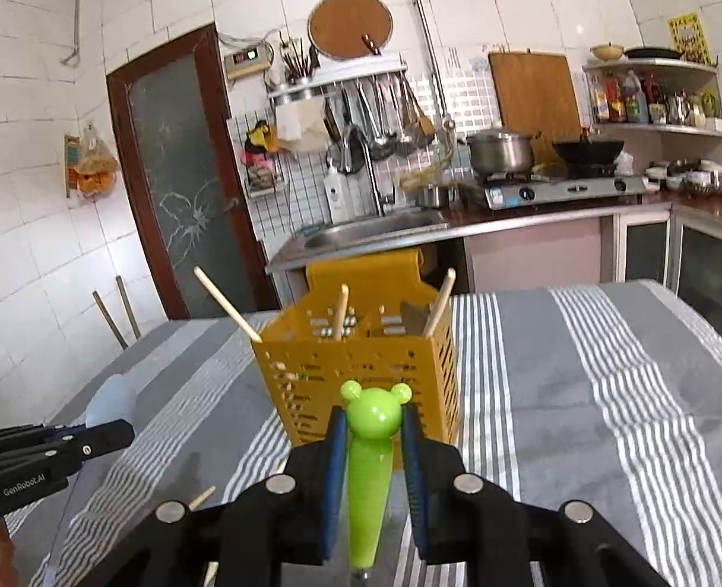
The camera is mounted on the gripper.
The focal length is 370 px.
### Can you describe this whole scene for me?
This is a tiled kitchen with a sink, a stove, hanging utensils and a dark-framed door at the back. In front, a mustard-yellow slotted basket with wooden-looking sticks in it stands on a grey and white striped cloth. A black gripper holds a bright green object with a round-eared top in the foreground.

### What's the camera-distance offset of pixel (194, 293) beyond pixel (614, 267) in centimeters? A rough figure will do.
65 cm

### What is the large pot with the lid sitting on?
The gas stove.

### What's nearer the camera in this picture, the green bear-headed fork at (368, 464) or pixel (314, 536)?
Pixel (314, 536)

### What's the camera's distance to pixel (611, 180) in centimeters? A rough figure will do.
105 cm

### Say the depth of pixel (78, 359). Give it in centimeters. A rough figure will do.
127 cm

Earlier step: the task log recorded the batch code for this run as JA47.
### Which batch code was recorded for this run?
The batch code recorded for this run was JA47.

